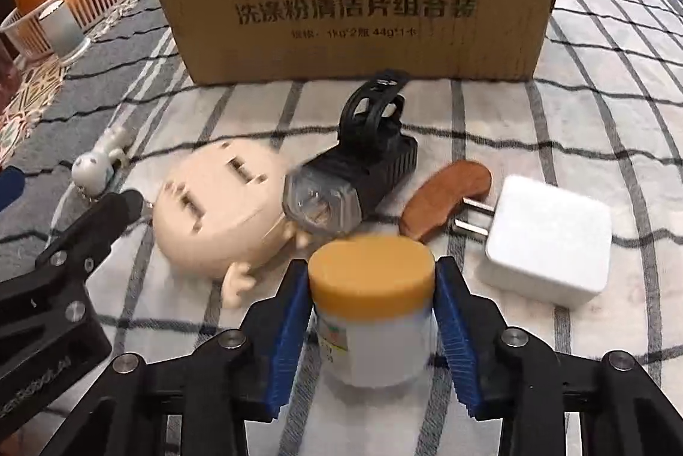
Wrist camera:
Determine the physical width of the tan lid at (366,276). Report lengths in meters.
Approximately 0.037 m.
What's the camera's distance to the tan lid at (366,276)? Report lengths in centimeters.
It's roughly 10.2 cm from the lens.
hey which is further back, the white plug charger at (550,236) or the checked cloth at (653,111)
The checked cloth is deeper.
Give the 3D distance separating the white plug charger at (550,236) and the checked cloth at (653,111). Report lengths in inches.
6.3 in
